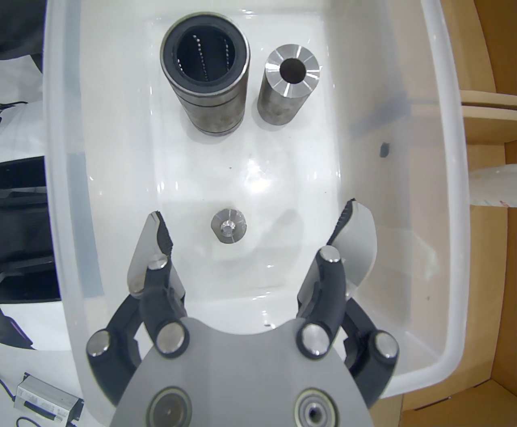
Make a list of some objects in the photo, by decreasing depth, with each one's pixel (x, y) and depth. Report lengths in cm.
1. clear plastic bin: [246, 212]; 18.1 cm
2. small metal cylinder: [292, 72]; 13.3 cm
3. small metal cylinder: [205, 57]; 12.7 cm

